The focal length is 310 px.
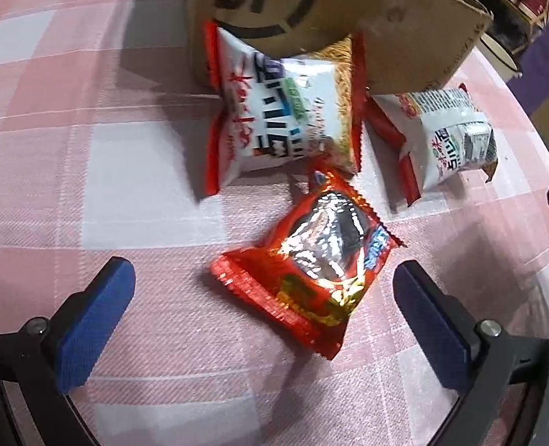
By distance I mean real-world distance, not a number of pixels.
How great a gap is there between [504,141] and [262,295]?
1.184ft

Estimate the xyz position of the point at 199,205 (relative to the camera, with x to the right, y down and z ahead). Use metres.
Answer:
(-0.045, -0.010, 0.184)

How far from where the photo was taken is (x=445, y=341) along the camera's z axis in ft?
0.248

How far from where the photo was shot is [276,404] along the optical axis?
0.151 metres

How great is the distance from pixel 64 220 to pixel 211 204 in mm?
93

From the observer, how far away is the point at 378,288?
19.1cm

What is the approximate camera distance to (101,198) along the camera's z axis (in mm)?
169

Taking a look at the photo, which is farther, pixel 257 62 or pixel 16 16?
pixel 16 16

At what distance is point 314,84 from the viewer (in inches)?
6.00

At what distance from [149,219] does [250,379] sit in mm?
107

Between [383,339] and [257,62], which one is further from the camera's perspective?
[383,339]

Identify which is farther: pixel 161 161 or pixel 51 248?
pixel 161 161

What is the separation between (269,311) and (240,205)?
0.069m

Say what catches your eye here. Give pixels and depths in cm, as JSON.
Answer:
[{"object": "red foil packet", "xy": [313, 263], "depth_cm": 15.3}, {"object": "cardboard box", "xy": [323, 6], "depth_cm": 15.6}, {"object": "pink checked tablecloth", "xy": [36, 167], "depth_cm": 16.2}]

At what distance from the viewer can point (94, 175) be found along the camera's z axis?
172mm

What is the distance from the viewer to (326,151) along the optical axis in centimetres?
17.4

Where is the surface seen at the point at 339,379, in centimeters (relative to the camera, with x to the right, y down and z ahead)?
(3.8, 9.3, 16.4)

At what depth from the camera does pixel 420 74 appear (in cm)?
22.8
